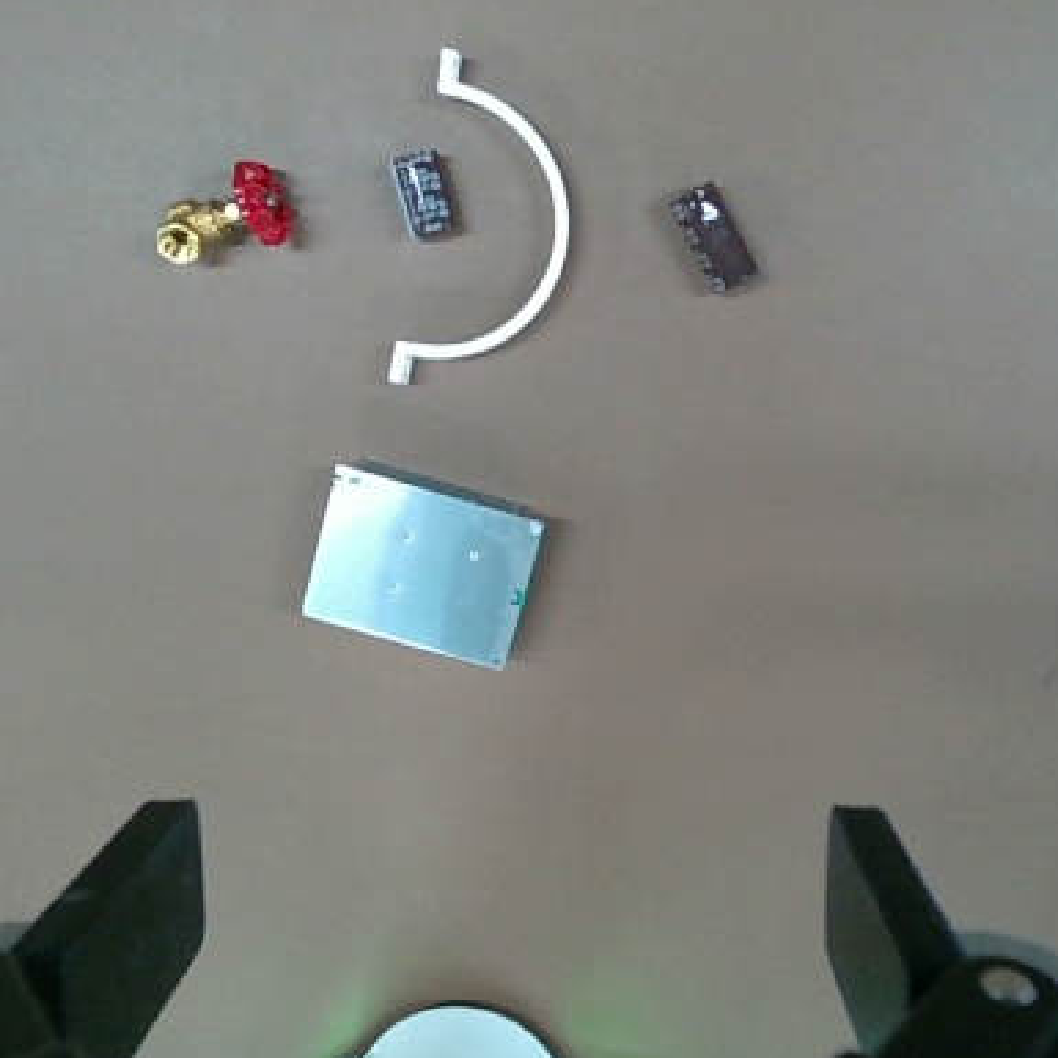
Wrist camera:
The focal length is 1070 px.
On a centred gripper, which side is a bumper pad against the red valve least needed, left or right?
Right

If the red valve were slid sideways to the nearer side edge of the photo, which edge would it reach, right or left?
Left

